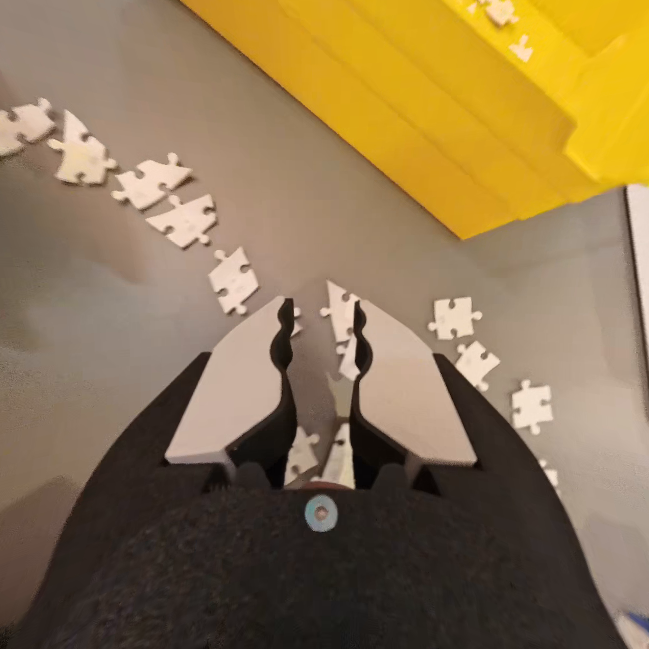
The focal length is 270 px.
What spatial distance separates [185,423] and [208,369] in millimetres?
20

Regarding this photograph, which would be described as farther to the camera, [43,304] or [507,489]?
[43,304]

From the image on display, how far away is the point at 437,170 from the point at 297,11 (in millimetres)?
100

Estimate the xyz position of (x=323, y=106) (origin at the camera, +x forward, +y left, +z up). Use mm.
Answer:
(171, 0, 137)

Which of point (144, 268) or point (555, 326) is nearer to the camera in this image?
point (144, 268)

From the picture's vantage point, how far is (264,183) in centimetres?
17.9

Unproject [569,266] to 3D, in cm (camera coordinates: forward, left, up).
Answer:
(20.7, -18.6, 4.4)

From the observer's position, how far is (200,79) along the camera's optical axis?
17.6 centimetres

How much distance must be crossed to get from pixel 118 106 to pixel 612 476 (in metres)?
0.426

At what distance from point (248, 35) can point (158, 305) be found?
169 millimetres

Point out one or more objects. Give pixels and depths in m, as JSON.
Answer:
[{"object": "grey table", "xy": [351, 217], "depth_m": 0.186}, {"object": "yellow bin", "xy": [422, 123], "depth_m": 0.134}]

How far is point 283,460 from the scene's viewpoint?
17.1 cm

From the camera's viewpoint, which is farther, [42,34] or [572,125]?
[42,34]

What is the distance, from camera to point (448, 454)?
63mm

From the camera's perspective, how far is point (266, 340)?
9.7 cm

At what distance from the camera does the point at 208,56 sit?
0.178 meters

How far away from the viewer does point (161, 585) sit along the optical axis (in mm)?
41

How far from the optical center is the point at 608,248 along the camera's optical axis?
0.212 m
